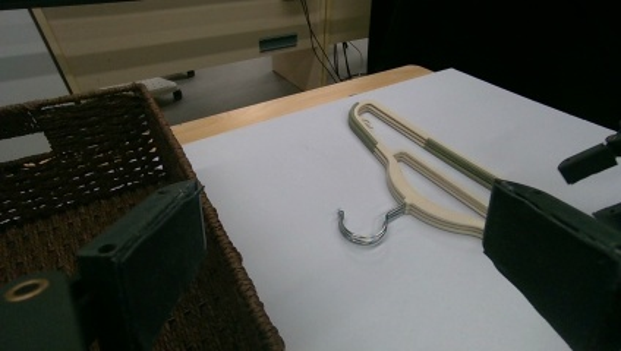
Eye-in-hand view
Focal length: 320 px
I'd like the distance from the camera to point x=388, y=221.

It's roughly 337 mm from the lens.

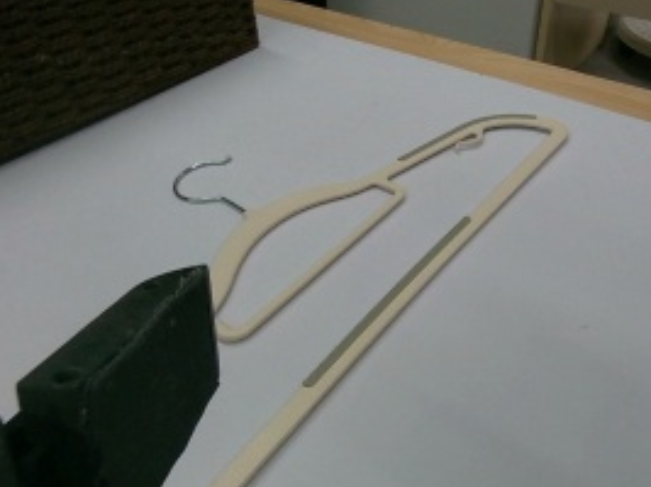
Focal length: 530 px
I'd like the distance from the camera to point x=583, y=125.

It's roughly 388 mm from the lens.

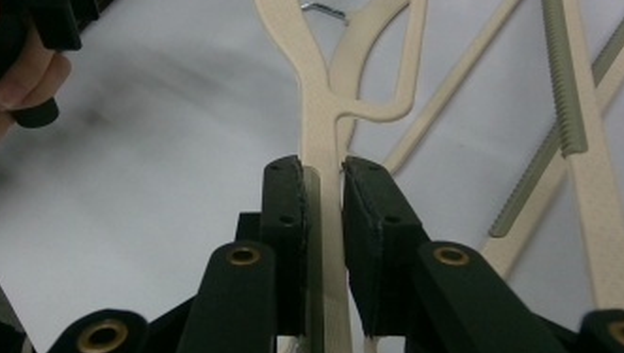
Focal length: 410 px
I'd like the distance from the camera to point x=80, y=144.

It's roughly 254 mm from the lens.

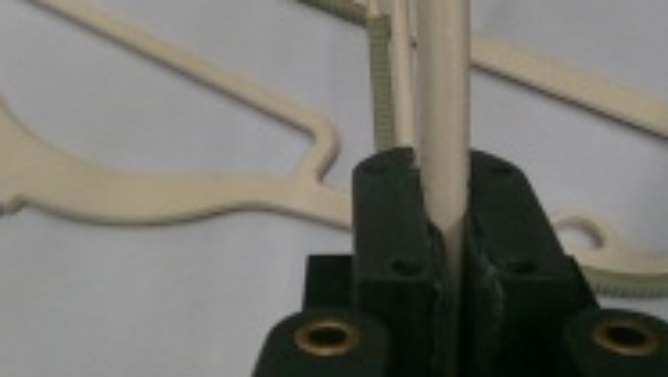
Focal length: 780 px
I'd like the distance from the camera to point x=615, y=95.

It's roughly 254 mm from the lens.

